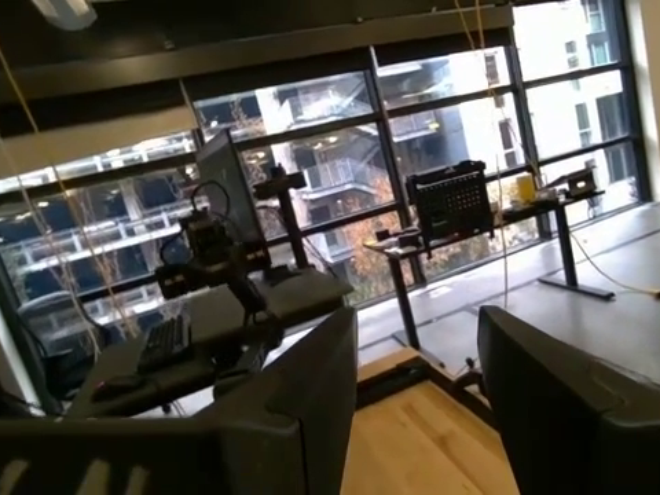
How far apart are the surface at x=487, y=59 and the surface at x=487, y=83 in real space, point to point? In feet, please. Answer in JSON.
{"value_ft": 0.8}
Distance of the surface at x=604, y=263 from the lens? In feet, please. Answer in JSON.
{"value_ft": 12.5}
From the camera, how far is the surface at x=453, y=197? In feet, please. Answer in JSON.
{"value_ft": 8.7}
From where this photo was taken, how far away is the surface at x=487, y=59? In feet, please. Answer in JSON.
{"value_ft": 15.0}
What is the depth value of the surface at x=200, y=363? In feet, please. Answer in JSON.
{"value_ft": 4.2}
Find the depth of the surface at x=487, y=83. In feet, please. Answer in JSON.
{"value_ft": 15.1}
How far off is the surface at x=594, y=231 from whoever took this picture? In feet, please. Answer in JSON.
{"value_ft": 15.7}
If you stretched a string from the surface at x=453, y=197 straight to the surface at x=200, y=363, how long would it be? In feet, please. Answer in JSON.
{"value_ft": 6.2}
